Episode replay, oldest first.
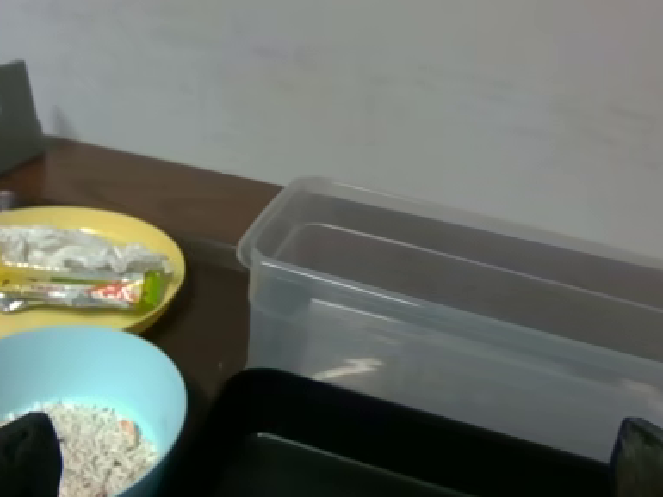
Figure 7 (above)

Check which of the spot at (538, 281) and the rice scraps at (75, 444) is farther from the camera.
I think the spot at (538, 281).
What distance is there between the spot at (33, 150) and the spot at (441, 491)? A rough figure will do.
Just about 21 in.
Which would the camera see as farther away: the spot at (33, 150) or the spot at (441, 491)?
It would be the spot at (33, 150).
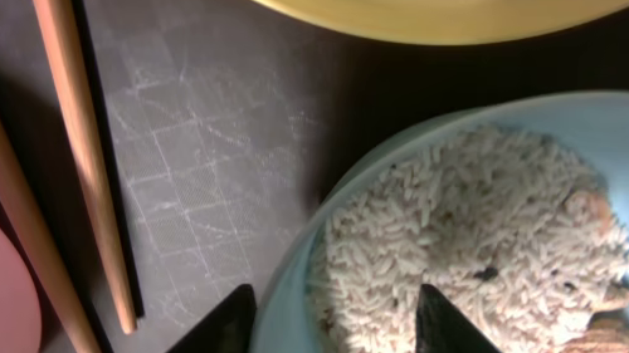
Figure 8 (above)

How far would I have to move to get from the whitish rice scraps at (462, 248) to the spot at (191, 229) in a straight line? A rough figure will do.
Around 3 in, point to point.
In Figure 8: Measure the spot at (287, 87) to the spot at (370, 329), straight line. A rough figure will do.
Roughly 3 in.
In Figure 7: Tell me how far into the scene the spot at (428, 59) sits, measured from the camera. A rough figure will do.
Its depth is about 22 in.
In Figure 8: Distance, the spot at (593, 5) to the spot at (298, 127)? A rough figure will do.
Approximately 3 in.
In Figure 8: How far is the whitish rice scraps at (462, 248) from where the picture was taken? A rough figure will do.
I'd say 4 in.
